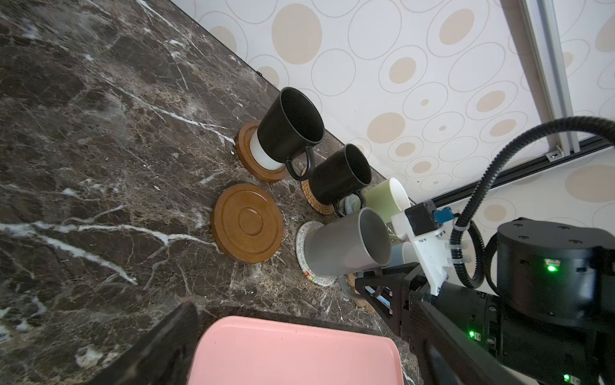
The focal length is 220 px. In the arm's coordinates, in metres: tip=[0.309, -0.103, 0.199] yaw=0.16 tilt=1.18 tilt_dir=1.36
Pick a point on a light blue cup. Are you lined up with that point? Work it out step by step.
Light blue cup: pixel (400, 257)
Going straight down, the gripper lands at: (174, 333)
Error right in the image ≈ 0.286 m
Error up in the image ≈ 0.102 m
Image right, in the arm's axes = (cos(yaw), sin(yaw)) = (cos(0.16), sin(0.16)) = (0.987, 0.159)
Image up, in the arm's axes = (-sin(yaw), cos(yaw)) = (-0.159, 0.987)
Move = error right × image right + error up × image up = 0.286 × (0.987, 0.159) + 0.102 × (-0.159, 0.987) = (0.266, 0.146) m
Target = tip + move = (0.309, -0.103) + (0.266, 0.146) = (0.575, 0.043) m
Distance to move = √(0.266² + 0.146²) = 0.303 m
Lined up (within 0.02 m)? 0.303 ≥ 0.02, so no
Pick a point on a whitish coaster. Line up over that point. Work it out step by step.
Whitish coaster: pixel (304, 246)
Going straight down, the gripper lands at: (174, 333)
Error right in the image ≈ 0.160 m
Error up in the image ≈ 0.117 m
Image right, in the arm's axes = (cos(yaw), sin(yaw)) = (cos(0.16), sin(0.16)) = (0.987, 0.159)
Image up, in the arm's axes = (-sin(yaw), cos(yaw)) = (-0.159, 0.987)
Move = error right × image right + error up × image up = 0.160 × (0.987, 0.159) + 0.117 × (-0.159, 0.987) = (0.139, 0.141) m
Target = tip + move = (0.309, -0.103) + (0.139, 0.141) = (0.448, 0.038) m
Distance to move = √(0.139² + 0.141²) = 0.198 m
Lined up already (within 0.02 m)? 0.198 ≥ 0.02, so no
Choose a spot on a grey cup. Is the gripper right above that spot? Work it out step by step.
Grey cup: pixel (346, 246)
Going straight down, the gripper lands at: (174, 333)
Error right in the image ≈ 0.163 m
Error up in the image ≈ 0.094 m
Image right, in the arm's axes = (cos(yaw), sin(yaw)) = (cos(0.16), sin(0.16)) = (0.987, 0.159)
Image up, in the arm's axes = (-sin(yaw), cos(yaw)) = (-0.159, 0.987)
Move = error right × image right + error up × image up = 0.163 × (0.987, 0.159) + 0.094 × (-0.159, 0.987) = (0.146, 0.119) m
Target = tip + move = (0.309, -0.103) + (0.146, 0.119) = (0.455, 0.016) m
Distance to move = √(0.146² + 0.119²) = 0.188 m
Lined up (within 0.02 m)? 0.188 ≥ 0.02, so no
